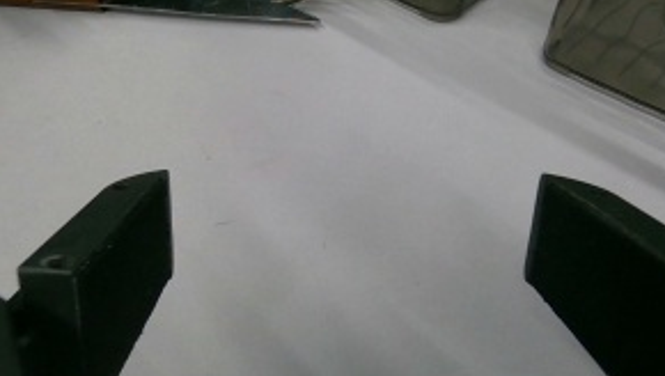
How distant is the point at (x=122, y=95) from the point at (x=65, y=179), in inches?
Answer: 1.7
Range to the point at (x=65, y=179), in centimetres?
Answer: 17.0
